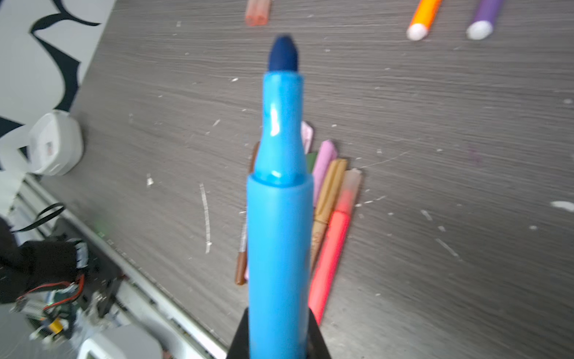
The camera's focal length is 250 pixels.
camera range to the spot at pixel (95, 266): 0.333m
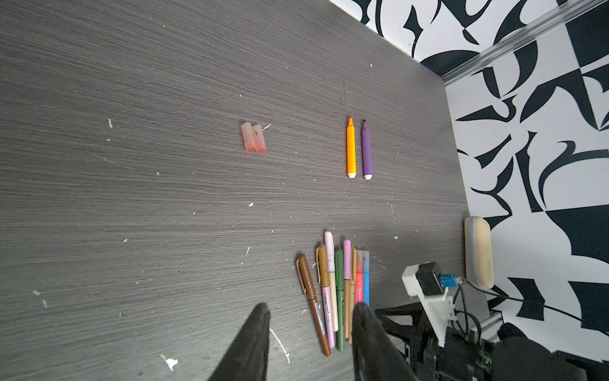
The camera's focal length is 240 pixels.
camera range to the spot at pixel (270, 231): 0.342m
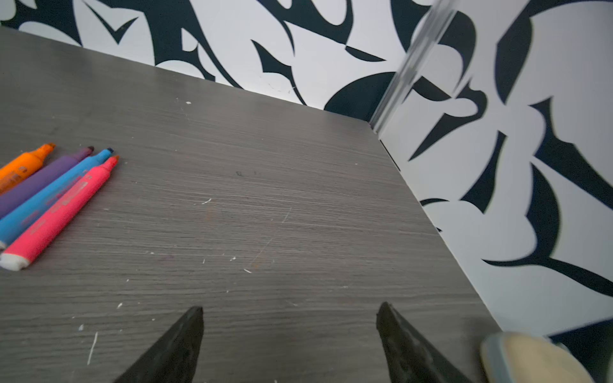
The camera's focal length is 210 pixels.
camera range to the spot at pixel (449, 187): 0.384m
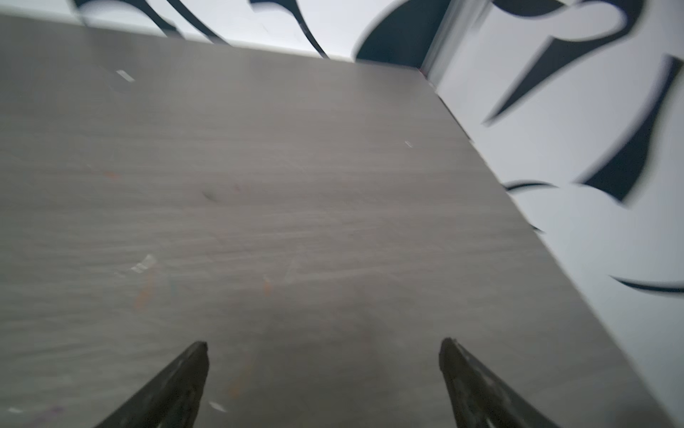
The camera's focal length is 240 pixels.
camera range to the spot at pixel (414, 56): 0.426m
